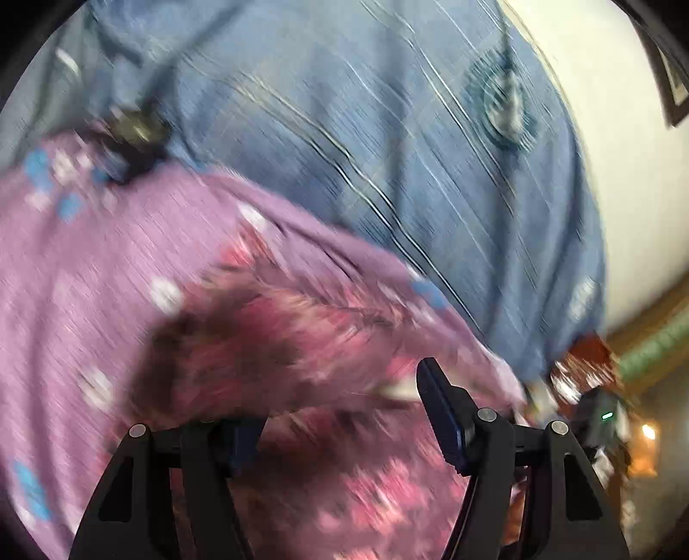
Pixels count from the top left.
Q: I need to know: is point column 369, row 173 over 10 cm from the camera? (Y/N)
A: Y.
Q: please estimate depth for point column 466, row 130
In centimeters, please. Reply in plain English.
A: Somewhere near 24.4 cm.
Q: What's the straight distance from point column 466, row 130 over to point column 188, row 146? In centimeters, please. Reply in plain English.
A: Just about 30.0 cm.
